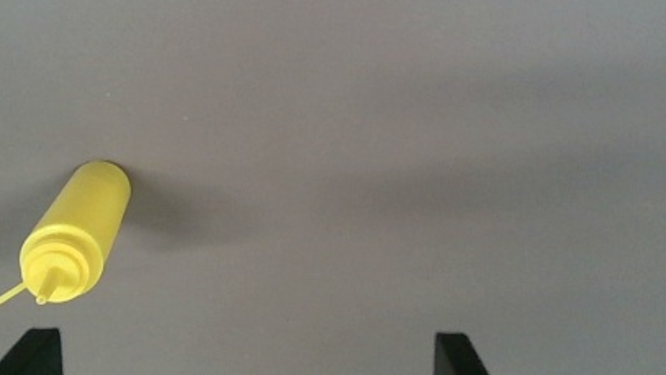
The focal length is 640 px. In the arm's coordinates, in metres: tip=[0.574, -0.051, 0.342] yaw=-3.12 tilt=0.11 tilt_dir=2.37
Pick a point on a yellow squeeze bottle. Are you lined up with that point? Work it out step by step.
Yellow squeeze bottle: pixel (66, 251)
Where the gripper would land: (245, 108)
Gap right in the image ≈ -0.105 m
Gap up in the image ≈ -0.054 m
Image right, in the arm's axes = (cos(yaw), sin(yaw)) = (cos(-3.12), sin(-3.12)) = (-1.000, -0.022)
Image up, in the arm's axes = (-sin(yaw), cos(yaw)) = (0.022, -1.000)
Move = gap right · image right + gap up · image up = -0.105 · (-1.000, -0.022) + (-0.054) · (0.022, -1.000) = (0.104, 0.056) m
Target = tip + move = (0.574, -0.051) + (0.104, 0.056) = (0.678, 0.005) m
Length of the move = √(0.104² + 0.056²) = 0.118 m
Lined up (within 0.02 m)? 0.118 ≥ 0.02, so no
